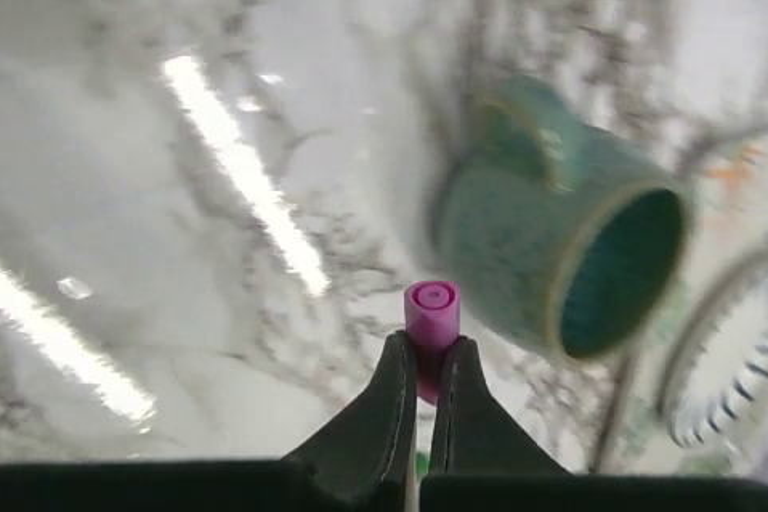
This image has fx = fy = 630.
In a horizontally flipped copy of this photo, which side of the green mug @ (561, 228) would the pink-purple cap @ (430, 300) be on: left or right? Right
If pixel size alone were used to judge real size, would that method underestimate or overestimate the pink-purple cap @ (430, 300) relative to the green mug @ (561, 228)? Overestimate
